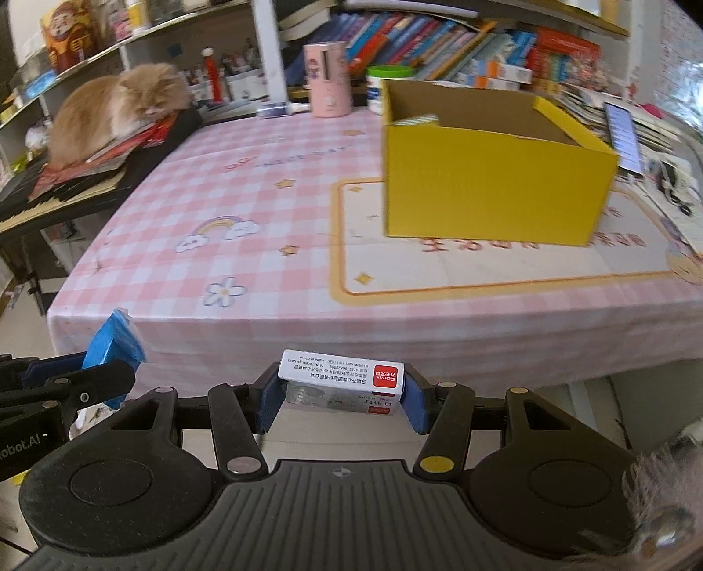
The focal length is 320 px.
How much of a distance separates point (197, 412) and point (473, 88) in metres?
0.490

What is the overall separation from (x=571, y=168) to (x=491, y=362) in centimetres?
20.7

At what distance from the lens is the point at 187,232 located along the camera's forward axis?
0.375 metres

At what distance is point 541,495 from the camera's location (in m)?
0.043

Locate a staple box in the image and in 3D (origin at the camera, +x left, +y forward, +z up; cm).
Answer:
[342,377], at (-0.2, 12.2, -3.2)

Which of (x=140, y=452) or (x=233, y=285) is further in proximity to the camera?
(x=233, y=285)

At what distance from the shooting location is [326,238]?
13.32 inches

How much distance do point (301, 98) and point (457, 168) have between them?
22.72 inches

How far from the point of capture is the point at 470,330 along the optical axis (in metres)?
0.268

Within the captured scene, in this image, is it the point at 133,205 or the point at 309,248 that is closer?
the point at 309,248

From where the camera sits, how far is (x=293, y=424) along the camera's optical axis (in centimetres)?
92.6

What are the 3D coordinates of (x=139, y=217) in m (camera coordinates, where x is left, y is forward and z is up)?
(0.299, 0.423, 0.113)

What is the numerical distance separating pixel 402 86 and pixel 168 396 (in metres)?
0.460

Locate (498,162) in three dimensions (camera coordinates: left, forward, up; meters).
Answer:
(-0.141, 0.250, 0.114)

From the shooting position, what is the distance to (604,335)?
0.277 meters

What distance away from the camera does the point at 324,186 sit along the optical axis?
1.359ft

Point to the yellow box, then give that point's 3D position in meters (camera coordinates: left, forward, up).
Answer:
[492,176], at (-0.139, 0.261, 0.105)

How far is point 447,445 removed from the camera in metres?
0.063

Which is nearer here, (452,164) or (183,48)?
(452,164)
